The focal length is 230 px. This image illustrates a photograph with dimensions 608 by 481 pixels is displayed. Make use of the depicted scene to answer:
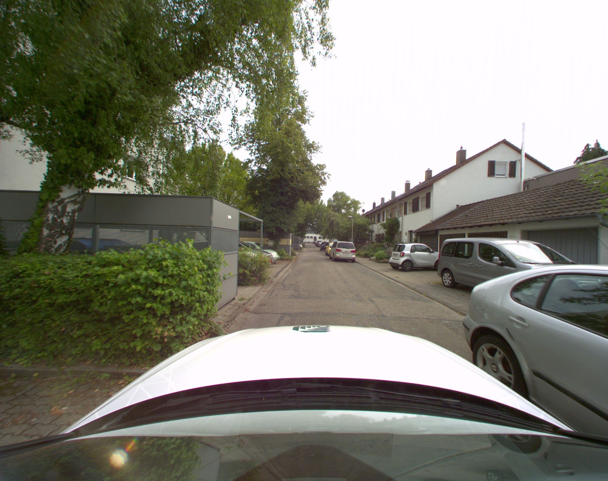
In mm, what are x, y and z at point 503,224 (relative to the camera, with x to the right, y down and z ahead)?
(8080, -607, 9430)

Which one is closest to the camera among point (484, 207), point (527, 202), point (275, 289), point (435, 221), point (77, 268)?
point (77, 268)

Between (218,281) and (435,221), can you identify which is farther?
(435,221)

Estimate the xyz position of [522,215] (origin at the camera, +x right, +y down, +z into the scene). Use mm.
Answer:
(8241, -876, 8750)

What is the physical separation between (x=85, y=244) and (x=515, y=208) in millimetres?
14808

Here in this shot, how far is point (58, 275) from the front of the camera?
282 centimetres

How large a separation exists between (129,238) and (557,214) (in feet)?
38.8

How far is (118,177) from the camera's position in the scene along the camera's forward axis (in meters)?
4.05

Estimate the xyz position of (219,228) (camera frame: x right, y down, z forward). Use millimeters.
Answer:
(-1823, -206, 4677)

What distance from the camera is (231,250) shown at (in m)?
5.36

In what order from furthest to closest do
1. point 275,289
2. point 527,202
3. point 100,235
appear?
1. point 527,202
2. point 275,289
3. point 100,235

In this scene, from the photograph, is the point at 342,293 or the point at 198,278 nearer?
the point at 198,278

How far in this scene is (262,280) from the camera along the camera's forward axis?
825cm

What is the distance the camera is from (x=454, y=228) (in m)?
12.5

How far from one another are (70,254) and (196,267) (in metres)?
2.67

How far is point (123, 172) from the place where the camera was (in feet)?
12.8

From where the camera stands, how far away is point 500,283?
2.45m

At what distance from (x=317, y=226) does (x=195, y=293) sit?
5501 centimetres

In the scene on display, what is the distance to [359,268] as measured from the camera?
13.8 m

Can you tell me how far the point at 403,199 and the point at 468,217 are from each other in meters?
10.3

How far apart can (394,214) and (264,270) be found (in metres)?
20.4

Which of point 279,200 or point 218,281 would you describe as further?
point 279,200

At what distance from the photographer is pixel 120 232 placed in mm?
4365
